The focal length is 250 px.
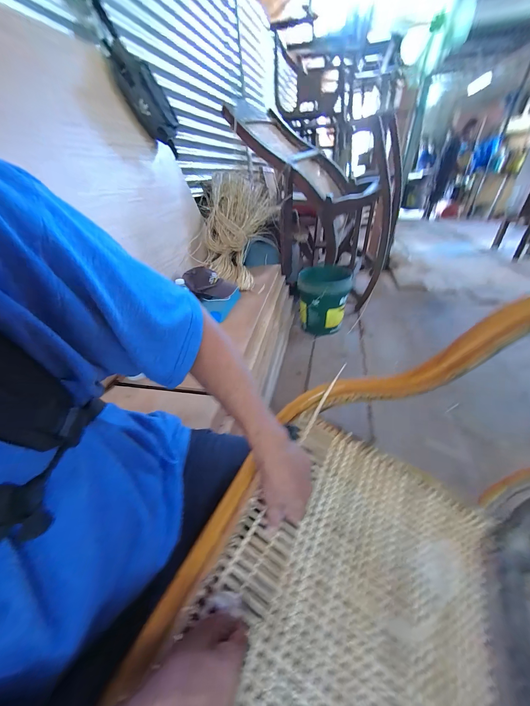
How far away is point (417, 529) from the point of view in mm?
392

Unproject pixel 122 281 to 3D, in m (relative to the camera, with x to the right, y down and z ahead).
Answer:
(-0.124, -0.063, 0.215)

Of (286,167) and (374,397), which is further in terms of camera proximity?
(286,167)

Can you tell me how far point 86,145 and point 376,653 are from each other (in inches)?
60.01

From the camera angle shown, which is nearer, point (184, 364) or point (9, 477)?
point (9, 477)

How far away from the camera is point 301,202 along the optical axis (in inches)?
82.00

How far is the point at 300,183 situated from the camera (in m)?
1.406

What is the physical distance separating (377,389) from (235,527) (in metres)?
0.335

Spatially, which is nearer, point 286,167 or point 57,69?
point 57,69

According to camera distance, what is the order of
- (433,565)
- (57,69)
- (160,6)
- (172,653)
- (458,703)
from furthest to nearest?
(160,6) > (57,69) > (433,565) > (458,703) > (172,653)

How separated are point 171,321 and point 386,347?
1414 millimetres

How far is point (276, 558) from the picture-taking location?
333 millimetres

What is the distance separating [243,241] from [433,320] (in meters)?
1.169

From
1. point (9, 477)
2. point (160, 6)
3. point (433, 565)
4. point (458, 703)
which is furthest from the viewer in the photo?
point (160, 6)

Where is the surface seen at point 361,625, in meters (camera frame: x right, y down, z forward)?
(0.121, 0.345, 0.308)

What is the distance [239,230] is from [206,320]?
1.231 m

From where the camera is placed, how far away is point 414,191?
1956mm

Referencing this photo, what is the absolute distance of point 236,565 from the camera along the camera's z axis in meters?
0.320

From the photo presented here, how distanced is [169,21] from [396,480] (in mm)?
2476

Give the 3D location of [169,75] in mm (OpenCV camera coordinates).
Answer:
(-550, -1601, 1432)

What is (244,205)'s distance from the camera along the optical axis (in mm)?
1577

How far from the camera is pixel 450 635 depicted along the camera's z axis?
1.051ft

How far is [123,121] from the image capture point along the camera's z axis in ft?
3.354
